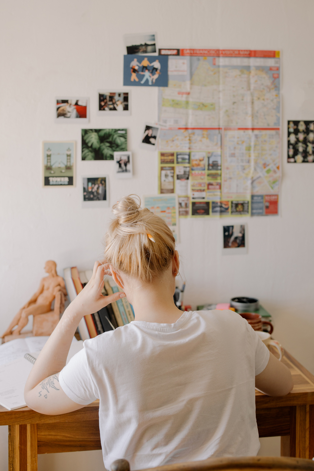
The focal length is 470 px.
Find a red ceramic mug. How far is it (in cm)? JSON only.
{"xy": [256, 321], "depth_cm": 140.7}
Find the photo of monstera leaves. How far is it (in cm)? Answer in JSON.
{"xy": [102, 143], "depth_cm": 157.2}
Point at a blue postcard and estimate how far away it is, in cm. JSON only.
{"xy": [145, 70], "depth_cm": 157.0}
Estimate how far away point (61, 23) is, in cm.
154.1
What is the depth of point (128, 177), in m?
1.589
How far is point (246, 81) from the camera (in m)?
1.616
